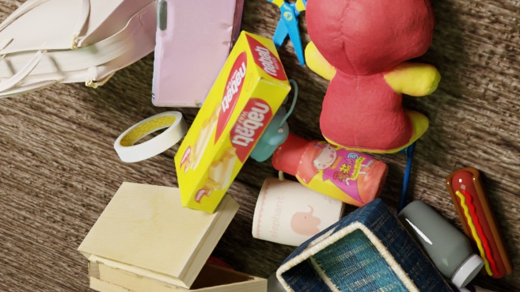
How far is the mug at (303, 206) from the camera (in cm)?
91.3
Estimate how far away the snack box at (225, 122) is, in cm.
83.0
